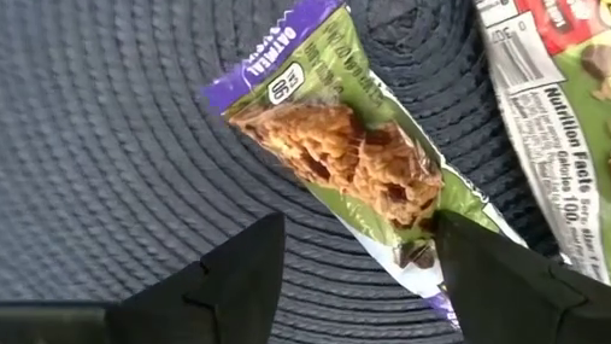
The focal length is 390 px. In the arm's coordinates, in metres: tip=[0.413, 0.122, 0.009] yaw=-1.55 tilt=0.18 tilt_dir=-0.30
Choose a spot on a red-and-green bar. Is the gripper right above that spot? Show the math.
Red-and-green bar: pixel (577, 111)
Going straight down, the gripper lands at: (364, 231)
Gap right in the image: about 0.050 m
Gap up in the image: about 0.034 m
Image right, in the arm's axes = (cos(yaw), sin(yaw)) = (cos(-1.55), sin(-1.55)) = (0.021, -1.000)
Image up, in the arm's axes = (-sin(yaw), cos(yaw)) = (1.000, 0.021)
Move = gap right * image right + gap up * image up = 0.050 * (0.021, -1.000) + 0.034 * (1.000, 0.021) = (0.035, -0.049) m
Target = tip + move = (0.413, 0.122) + (0.035, -0.049) = (0.448, 0.073) m
Distance to move = sqrt(0.035^2 + (-0.049)^2) = 0.060 m
Lined up (within 0.02 m)? 0.060 >= 0.02, so no
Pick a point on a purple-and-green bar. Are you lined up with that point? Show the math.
Purple-and-green bar: pixel (350, 165)
Going straight down, the gripper lands at: (364, 231)
Gap right in the image: about -0.005 m
Gap up in the image: about 0.020 m
Image right, in the arm's axes = (cos(yaw), sin(yaw)) = (cos(-1.55), sin(-1.55)) = (0.021, -1.000)
Image up, in the arm's axes = (-sin(yaw), cos(yaw)) = (1.000, 0.021)
Move = gap right * image right + gap up * image up = -0.005 * (0.021, -1.000) + 0.020 * (1.000, 0.021) = (0.020, 0.005) m
Target = tip + move = (0.413, 0.122) + (0.020, 0.005) = (0.433, 0.127) m
Distance to move = sqrt(0.020^2 + 0.005^2) = 0.021 m
Lined up (within 0.02 m)? 0.021 >= 0.02, so no
